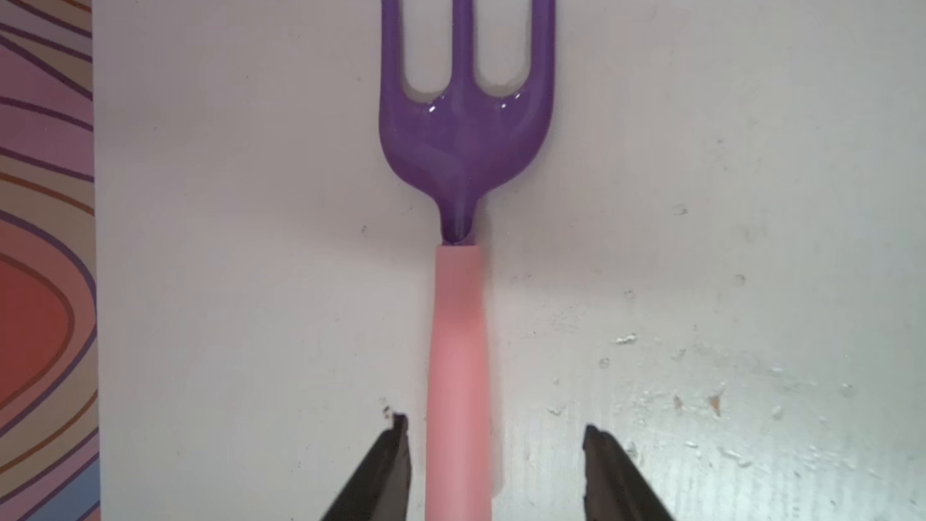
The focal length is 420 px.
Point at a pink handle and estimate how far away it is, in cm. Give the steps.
Location: (458, 394)
Endpoints: (428, 397), (489, 397)
Apparent size = 489 - 428 = 61 px
Real size: about 2.3 cm
Depth = focal length * real size / apparent size = 420 * 2.3 / 61 = 15.8 cm
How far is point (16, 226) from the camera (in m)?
0.240
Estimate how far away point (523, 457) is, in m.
0.166
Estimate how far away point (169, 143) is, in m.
0.209
